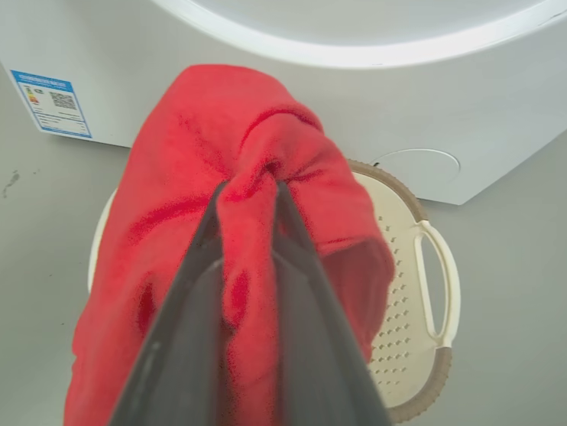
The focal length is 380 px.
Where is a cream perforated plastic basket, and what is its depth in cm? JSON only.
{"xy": [409, 365], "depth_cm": 33.0}
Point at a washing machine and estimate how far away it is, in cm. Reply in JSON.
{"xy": [450, 21], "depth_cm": 32.3}
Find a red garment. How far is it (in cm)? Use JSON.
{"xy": [229, 131], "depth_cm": 11.4}
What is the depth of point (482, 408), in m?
0.428
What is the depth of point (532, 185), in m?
0.622
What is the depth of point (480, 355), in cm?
46.1
